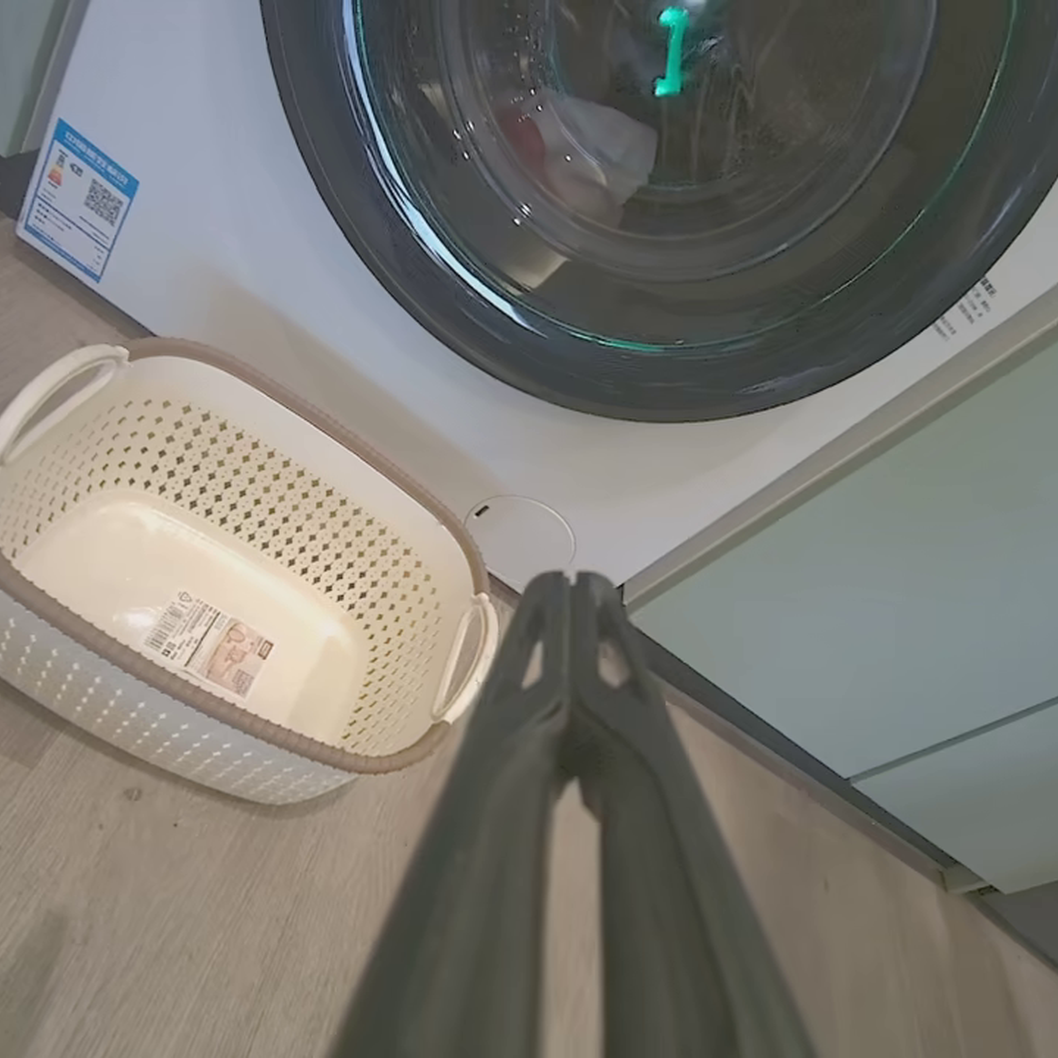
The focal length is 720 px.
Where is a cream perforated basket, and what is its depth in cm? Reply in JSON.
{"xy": [193, 526], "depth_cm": 56.9}
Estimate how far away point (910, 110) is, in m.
0.43
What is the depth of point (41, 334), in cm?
58.3
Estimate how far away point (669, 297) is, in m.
0.51
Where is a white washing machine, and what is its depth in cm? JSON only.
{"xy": [598, 237], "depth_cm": 51.3}
